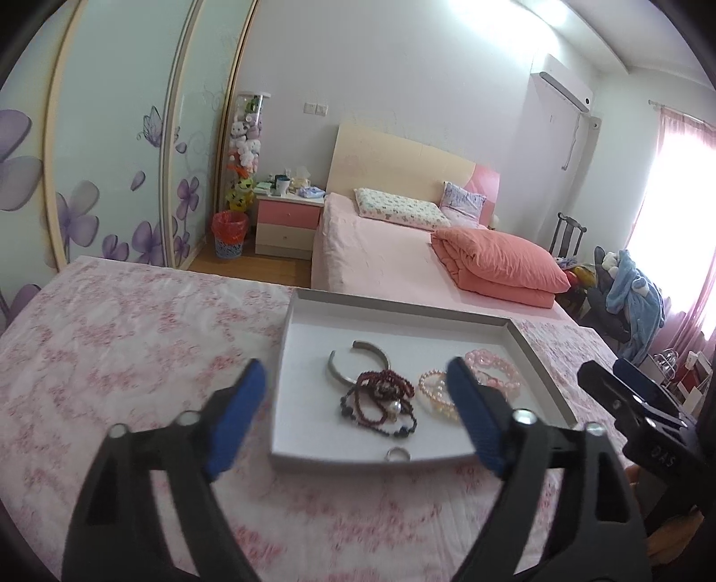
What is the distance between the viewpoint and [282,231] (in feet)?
6.06

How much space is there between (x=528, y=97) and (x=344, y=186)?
6.630ft

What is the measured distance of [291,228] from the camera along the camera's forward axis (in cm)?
184.4

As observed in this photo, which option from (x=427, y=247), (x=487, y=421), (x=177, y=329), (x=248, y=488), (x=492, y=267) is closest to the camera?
(x=487, y=421)

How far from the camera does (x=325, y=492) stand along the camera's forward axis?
0.16m

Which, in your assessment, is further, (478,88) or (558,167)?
(558,167)

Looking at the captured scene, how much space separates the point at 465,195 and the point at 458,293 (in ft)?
4.05

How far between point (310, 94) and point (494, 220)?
1919 mm

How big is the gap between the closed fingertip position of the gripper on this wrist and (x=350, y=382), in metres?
0.13

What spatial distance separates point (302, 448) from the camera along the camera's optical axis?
0.628ft

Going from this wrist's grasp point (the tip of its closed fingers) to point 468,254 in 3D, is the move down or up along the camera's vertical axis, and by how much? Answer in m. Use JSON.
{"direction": "up", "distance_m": 0.209}

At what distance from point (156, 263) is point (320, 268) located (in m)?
0.91

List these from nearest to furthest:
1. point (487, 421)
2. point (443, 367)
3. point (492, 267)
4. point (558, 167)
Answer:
1. point (487, 421)
2. point (443, 367)
3. point (492, 267)
4. point (558, 167)

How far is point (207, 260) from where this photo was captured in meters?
1.69

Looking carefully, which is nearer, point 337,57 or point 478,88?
point 337,57

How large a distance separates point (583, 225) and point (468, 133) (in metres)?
1.61

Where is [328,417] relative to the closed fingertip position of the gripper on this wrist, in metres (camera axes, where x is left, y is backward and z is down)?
(0.025, -0.093, 0.075)

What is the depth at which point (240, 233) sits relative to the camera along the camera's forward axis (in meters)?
1.73

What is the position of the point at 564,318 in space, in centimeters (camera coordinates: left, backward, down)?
(-116.2, -121.8, 15.2)

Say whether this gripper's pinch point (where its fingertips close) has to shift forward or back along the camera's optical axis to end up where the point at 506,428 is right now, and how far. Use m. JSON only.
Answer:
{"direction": "back", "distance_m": 0.062}

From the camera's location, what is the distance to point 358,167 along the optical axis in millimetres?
1937

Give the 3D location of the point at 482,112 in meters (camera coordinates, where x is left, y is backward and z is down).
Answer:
(-1.083, -1.816, -1.549)

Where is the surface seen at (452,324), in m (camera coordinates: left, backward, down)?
(-0.133, -0.367, 0.046)

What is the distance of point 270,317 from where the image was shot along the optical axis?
319mm

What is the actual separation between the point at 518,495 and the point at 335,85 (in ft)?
7.40

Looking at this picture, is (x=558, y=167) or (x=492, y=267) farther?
(x=558, y=167)

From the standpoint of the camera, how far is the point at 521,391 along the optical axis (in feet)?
0.97
